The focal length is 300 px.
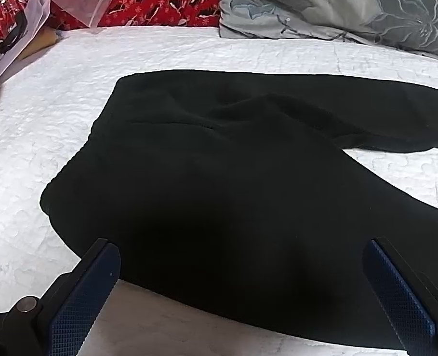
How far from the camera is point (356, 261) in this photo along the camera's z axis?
0.624ft

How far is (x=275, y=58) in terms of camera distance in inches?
15.88

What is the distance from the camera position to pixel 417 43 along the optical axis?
409 mm

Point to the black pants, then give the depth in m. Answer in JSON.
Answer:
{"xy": [262, 191], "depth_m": 0.232}

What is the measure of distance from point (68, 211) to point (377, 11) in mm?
522

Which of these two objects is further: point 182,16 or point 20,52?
point 182,16

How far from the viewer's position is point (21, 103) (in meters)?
0.401

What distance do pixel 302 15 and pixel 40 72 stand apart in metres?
0.504

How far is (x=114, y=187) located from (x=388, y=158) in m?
0.256

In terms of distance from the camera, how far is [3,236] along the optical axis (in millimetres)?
230

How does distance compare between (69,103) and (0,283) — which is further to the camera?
(69,103)

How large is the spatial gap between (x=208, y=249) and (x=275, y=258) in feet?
0.155

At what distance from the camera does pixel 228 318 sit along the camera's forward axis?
18.1cm

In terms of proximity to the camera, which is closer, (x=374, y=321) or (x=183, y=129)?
(x=374, y=321)

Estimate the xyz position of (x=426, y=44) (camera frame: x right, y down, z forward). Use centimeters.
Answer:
(37.6, -23.7, 40.2)

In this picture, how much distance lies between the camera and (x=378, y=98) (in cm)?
29.3

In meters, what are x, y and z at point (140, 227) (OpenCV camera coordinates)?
(-0.060, 0.038, 0.221)

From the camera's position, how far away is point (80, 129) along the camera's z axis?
0.325 meters
